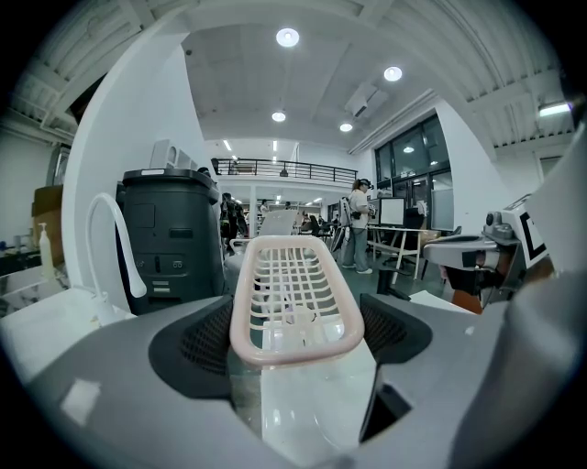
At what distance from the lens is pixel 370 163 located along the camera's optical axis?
5372mm

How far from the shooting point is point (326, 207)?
21.058 ft

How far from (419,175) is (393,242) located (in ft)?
12.115

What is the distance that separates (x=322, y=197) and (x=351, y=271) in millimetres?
4807

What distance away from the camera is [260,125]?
4.798 m

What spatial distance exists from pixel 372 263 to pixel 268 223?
2.249 m

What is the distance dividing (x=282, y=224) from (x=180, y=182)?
2.740ft

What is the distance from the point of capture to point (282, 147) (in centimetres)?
588.8

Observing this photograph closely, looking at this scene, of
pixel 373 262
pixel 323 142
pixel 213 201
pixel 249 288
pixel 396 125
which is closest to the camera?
pixel 249 288

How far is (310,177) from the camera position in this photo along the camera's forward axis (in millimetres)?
5848

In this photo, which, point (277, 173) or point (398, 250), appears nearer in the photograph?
point (398, 250)

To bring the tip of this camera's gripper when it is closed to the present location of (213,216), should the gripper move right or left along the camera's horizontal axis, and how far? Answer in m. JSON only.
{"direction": "left", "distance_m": 0.506}

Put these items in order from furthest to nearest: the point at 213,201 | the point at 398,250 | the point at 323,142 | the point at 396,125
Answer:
the point at 323,142 → the point at 396,125 → the point at 398,250 → the point at 213,201

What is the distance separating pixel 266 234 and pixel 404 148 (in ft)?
19.538

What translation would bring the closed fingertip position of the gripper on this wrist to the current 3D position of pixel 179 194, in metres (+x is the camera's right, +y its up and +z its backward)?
(-0.585, 0.243, -0.448)

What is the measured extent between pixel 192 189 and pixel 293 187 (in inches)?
209.99

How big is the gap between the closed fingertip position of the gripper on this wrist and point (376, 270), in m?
2.529

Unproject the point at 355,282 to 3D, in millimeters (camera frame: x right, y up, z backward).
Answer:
(825, -693, -1773)

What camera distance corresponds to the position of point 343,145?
231.27 inches

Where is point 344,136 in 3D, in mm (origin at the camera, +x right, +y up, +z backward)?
(2212, 4369, -5391)

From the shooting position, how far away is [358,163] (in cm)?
602.5

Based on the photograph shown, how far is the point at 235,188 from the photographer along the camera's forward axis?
530.5 cm

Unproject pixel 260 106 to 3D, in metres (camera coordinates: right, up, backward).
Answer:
(-1.283, 4.669, -3.997)

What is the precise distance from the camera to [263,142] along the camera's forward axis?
5546mm

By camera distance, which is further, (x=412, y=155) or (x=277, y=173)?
(x=277, y=173)

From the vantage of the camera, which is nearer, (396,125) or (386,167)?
(396,125)

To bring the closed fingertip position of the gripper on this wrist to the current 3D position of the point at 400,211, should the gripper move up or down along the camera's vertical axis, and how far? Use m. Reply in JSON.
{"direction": "up", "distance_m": 0.371}
